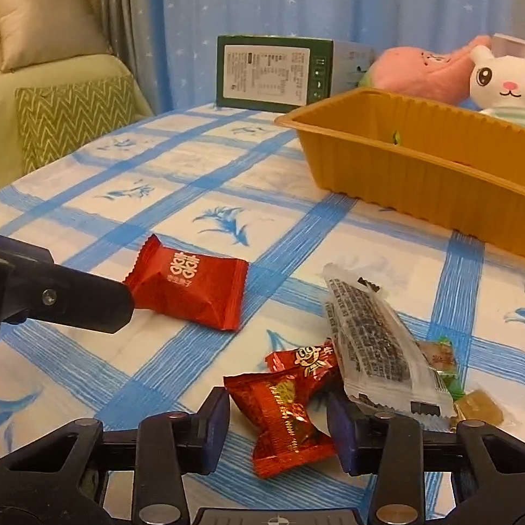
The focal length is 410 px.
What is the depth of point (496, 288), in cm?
25.3
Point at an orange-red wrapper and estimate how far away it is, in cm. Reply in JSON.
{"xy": [169, 281], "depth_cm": 20.8}
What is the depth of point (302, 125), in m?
0.313
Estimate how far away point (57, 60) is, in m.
1.090
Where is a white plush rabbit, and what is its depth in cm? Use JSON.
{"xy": [511, 89], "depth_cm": 41.5}
